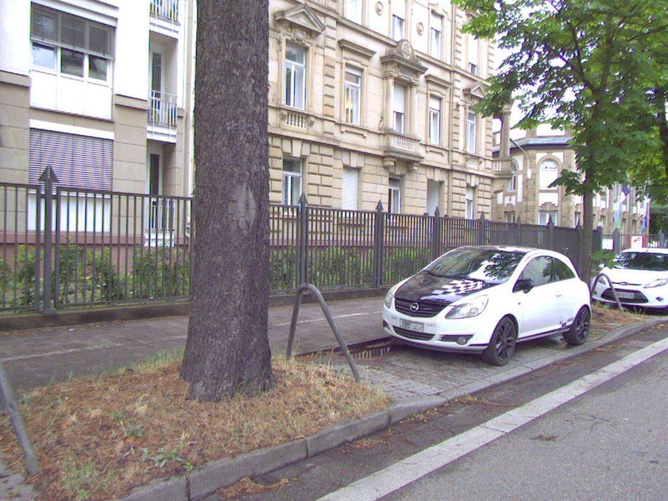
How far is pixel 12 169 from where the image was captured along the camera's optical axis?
39.0ft

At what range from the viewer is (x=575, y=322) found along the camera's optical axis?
27.9ft

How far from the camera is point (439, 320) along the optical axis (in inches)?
263

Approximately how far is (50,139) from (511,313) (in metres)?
11.4

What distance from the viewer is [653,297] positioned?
12668mm

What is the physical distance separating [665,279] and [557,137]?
27572 millimetres

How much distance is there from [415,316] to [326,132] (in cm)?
1376

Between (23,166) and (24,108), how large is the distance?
134 centimetres

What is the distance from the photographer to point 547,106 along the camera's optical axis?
39.6 feet

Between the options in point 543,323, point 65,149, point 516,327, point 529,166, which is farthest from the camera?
point 529,166

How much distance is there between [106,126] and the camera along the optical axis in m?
13.5

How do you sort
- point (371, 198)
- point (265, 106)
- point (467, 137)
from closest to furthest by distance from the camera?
1. point (265, 106)
2. point (371, 198)
3. point (467, 137)

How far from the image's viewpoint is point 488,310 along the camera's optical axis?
6716mm

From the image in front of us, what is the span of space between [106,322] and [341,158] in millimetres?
14104

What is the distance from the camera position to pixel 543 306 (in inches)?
299

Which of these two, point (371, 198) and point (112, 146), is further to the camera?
point (371, 198)

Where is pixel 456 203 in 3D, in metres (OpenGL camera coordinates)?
(5.89, 2.23, -26.42)

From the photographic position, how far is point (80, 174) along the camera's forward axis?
1314 cm

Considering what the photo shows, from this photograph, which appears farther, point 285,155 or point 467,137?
point 467,137

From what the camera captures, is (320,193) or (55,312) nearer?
(55,312)

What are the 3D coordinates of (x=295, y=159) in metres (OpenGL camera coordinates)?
(-1.45, 3.20, -19.29)

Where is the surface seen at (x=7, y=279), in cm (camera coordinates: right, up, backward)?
(-478, -41, -736)

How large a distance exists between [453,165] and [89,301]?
65.9 ft
